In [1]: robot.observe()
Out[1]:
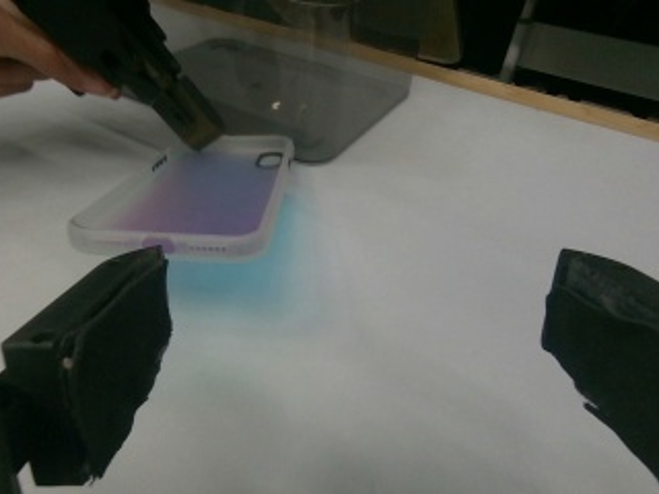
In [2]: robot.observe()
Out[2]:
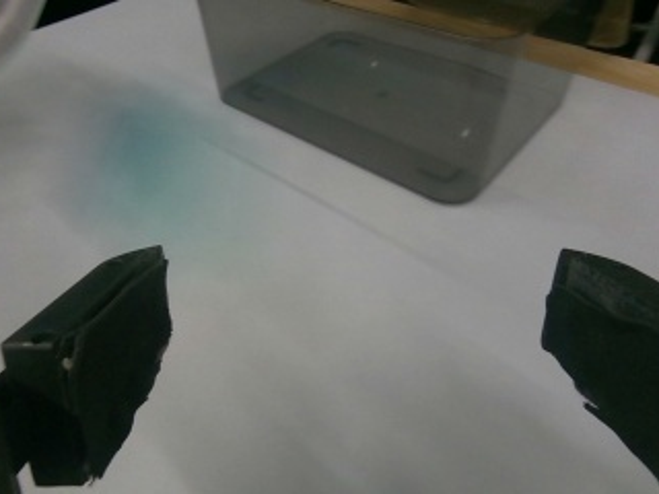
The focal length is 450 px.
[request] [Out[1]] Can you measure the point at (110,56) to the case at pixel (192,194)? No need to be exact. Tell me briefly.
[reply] Straight line: 78 mm.
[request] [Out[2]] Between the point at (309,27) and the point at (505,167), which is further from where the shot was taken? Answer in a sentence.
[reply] The point at (505,167) is further away.
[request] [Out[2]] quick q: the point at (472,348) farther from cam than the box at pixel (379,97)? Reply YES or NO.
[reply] NO
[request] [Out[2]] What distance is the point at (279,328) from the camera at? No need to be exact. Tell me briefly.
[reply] 214 mm, roughly.
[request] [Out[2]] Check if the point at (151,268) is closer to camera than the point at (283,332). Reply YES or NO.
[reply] YES
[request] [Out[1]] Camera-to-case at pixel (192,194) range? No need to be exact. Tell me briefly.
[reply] Roughly 231 mm from the viewpoint.
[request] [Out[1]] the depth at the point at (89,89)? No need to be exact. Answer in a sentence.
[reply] I'd estimate 226 mm.
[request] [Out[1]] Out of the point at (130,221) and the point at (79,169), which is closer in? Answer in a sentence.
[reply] Pretty sure it's the point at (130,221).
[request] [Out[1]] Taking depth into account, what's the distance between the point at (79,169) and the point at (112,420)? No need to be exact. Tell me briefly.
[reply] Approximately 254 mm.
